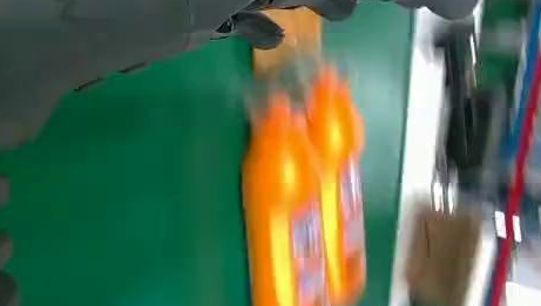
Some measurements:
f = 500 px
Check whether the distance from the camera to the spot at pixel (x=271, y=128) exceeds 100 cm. No.
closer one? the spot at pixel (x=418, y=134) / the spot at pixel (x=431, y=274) The spot at pixel (x=418, y=134).
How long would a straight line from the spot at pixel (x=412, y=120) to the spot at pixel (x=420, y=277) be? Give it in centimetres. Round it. Around 42 cm.
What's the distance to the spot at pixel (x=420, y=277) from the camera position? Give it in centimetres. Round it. Around 113 cm.
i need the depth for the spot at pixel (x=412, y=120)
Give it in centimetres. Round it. Around 90 cm.
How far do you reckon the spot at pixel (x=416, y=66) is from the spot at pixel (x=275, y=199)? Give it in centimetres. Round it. Around 51 cm.
